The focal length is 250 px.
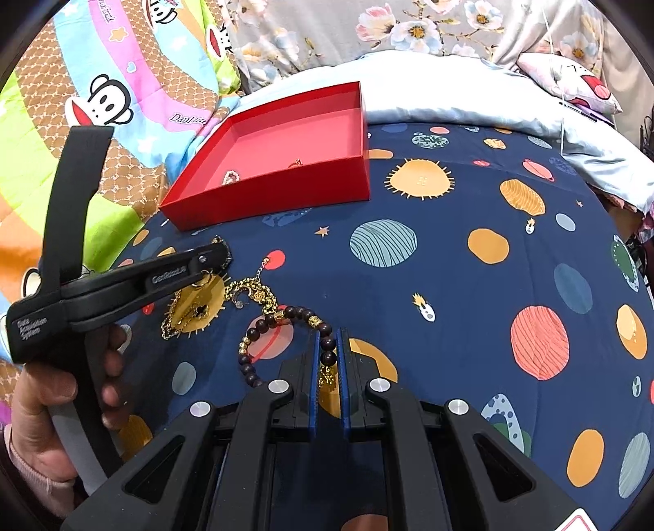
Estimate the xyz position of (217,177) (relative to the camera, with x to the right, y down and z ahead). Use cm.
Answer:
(-16.5, -14.5, 33.1)

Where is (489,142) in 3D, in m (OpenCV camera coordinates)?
(0.226, -0.186, 0.268)

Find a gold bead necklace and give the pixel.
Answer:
[257,292]

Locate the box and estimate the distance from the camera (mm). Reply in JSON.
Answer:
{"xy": [269, 191], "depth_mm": 220}

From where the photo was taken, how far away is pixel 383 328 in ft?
0.47

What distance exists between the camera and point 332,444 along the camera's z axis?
0.11 m

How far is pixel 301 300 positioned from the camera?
170mm

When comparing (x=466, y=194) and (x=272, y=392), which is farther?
(x=466, y=194)

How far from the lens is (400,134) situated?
0.32m

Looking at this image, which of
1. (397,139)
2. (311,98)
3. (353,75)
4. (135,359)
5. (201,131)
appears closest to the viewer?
(135,359)

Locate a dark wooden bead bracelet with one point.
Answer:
(282, 326)

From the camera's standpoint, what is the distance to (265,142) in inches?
13.86

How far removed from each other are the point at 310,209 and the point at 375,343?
0.14 m

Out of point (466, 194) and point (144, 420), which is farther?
point (466, 194)

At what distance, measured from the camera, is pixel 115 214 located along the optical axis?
0.31 m

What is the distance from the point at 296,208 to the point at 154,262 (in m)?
0.15

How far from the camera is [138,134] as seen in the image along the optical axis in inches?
16.05

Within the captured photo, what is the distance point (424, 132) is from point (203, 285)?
354 millimetres

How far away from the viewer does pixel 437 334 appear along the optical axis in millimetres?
131

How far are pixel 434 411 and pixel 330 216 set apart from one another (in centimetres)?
17.9
